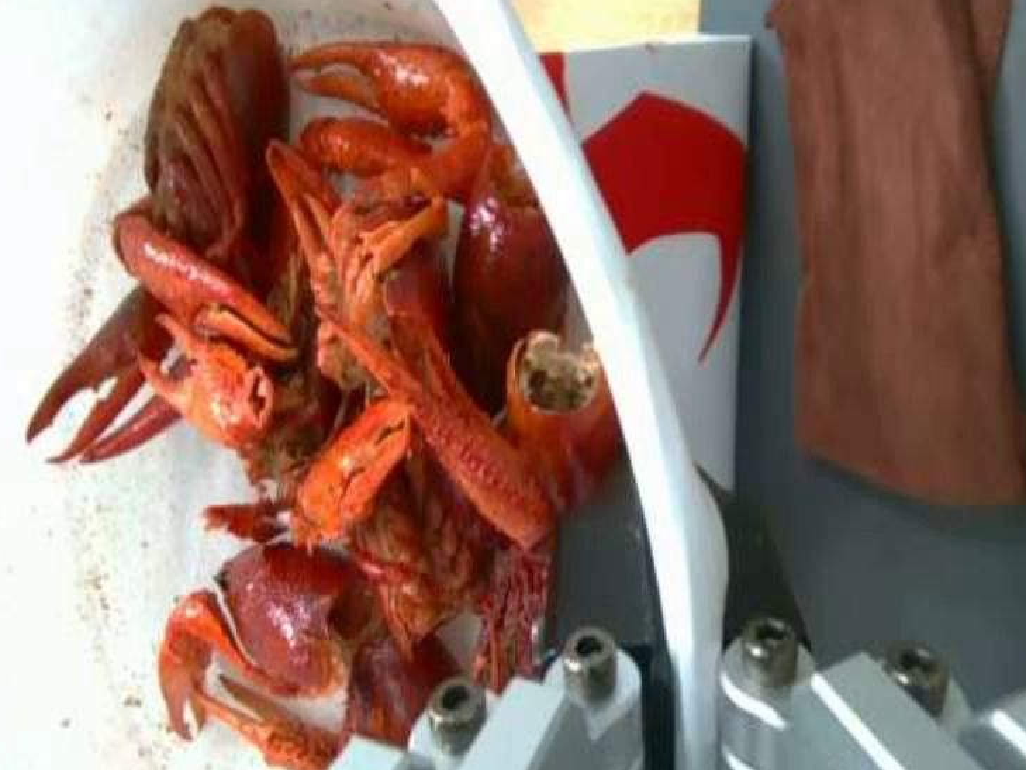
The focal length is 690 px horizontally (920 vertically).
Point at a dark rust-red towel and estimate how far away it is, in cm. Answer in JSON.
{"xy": [888, 27], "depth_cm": 29.5}
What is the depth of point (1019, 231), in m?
0.30
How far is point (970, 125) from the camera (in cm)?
29.0
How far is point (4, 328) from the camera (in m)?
0.18
